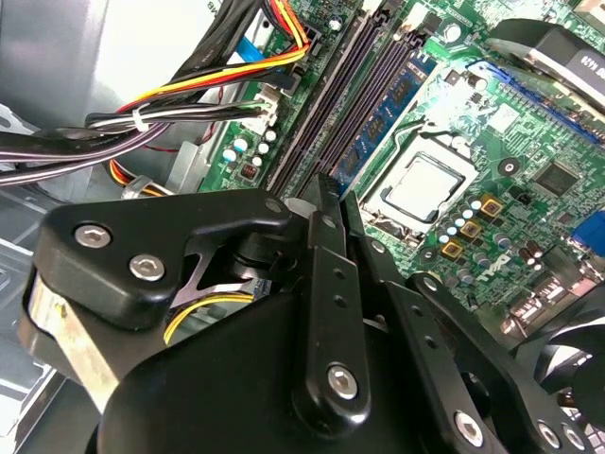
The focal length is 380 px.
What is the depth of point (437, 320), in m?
0.112
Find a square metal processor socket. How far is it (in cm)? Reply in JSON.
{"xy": [427, 177], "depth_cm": 22.2}
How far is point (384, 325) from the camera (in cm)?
9.6
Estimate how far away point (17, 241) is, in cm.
21.9
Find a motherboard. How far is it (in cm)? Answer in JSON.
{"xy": [452, 111], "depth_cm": 20.6}
